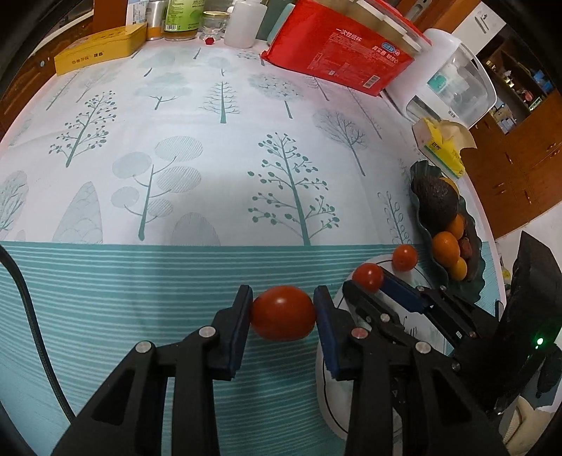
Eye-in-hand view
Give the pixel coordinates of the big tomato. column 283, row 313
